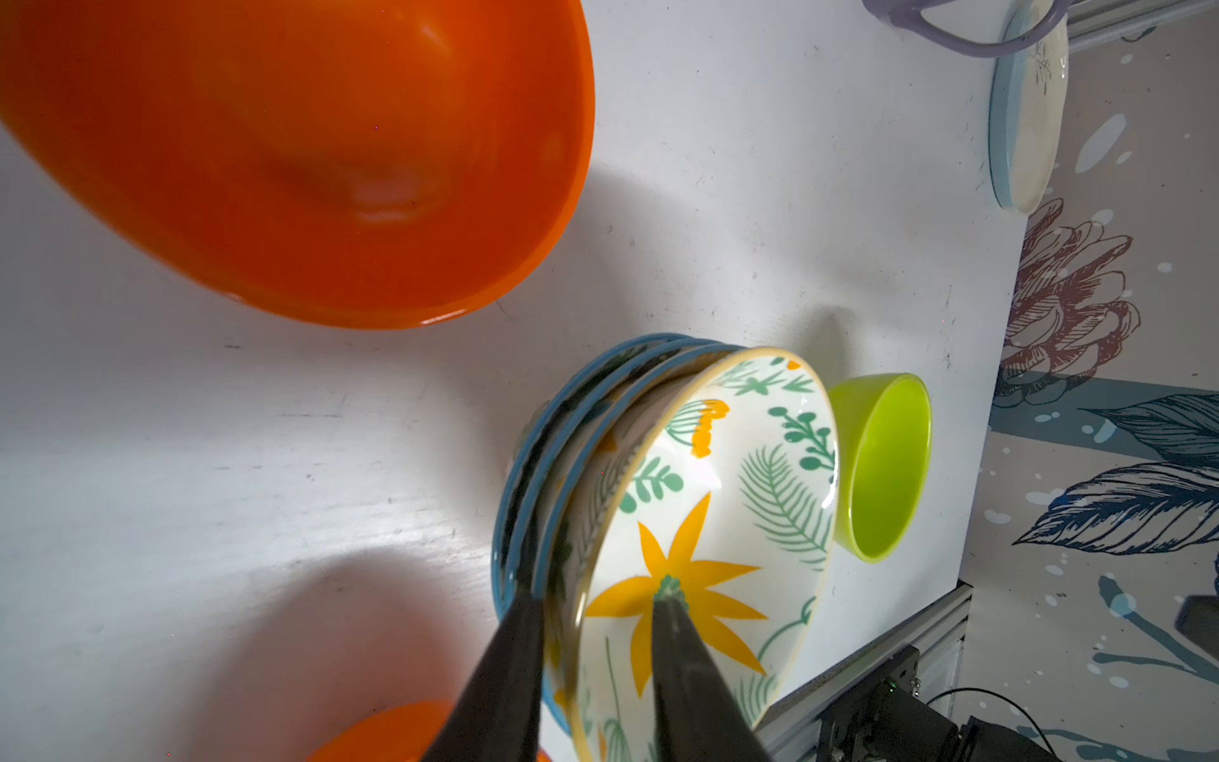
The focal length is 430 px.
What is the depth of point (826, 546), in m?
0.15
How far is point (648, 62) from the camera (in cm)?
19.3
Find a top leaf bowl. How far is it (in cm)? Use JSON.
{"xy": [708, 530], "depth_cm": 17.2}
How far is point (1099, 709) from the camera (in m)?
0.53
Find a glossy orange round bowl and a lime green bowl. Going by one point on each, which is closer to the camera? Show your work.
Glossy orange round bowl: pixel (340, 154), depth ≈ 12.4 cm
Lime green bowl: pixel (873, 456), depth ≈ 30.1 cm
Comparison: 12.4 < 30.1
Closer: glossy orange round bowl
